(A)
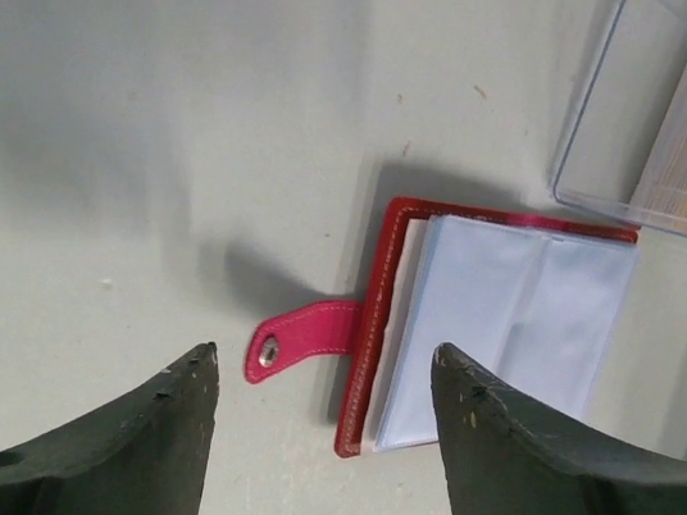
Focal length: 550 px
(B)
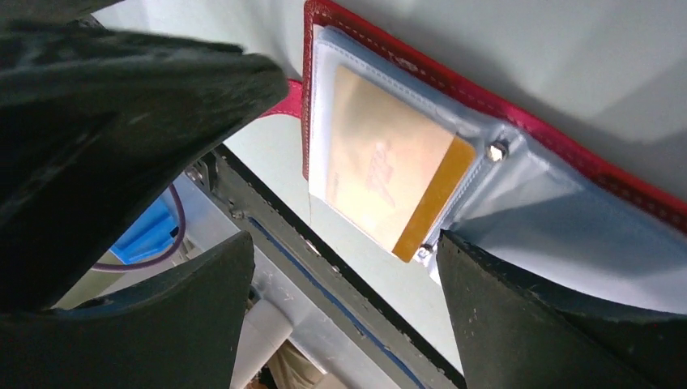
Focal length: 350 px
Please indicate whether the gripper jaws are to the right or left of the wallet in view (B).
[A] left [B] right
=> A
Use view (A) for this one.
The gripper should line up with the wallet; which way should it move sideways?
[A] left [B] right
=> B
